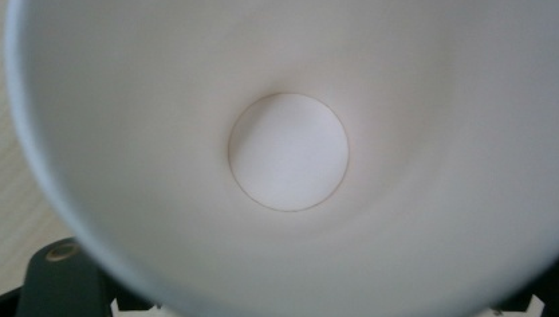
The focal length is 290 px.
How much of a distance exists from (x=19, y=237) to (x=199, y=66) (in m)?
0.12

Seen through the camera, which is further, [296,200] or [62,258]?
[296,200]

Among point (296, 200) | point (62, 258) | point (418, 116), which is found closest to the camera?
point (62, 258)

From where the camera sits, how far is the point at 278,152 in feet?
0.49

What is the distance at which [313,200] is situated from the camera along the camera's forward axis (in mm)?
145

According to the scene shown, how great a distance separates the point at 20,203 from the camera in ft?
0.47

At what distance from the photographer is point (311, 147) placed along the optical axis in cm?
15.0

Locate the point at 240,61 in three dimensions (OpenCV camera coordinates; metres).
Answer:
(-0.016, -0.039, 0.117)

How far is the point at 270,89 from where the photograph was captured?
0.15m

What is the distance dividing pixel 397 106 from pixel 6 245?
7.39 inches

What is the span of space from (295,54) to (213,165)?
0.192ft

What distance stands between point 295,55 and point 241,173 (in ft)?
0.20

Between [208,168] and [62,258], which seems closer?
[62,258]

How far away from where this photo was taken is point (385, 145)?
11.4 cm

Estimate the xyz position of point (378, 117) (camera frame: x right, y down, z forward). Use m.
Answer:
(0.040, -0.017, 0.119)

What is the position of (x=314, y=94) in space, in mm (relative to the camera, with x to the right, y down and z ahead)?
(18, -33, 150)

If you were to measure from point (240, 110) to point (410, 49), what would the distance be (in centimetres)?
8.1

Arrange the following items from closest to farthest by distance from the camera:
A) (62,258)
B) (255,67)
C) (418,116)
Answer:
(62,258)
(418,116)
(255,67)

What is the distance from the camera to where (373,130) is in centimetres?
12.4

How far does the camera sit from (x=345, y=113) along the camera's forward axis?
0.14 meters

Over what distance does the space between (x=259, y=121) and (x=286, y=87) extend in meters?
0.02

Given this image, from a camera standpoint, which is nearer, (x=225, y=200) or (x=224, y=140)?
(x=225, y=200)

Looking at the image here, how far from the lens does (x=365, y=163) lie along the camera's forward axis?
0.418ft
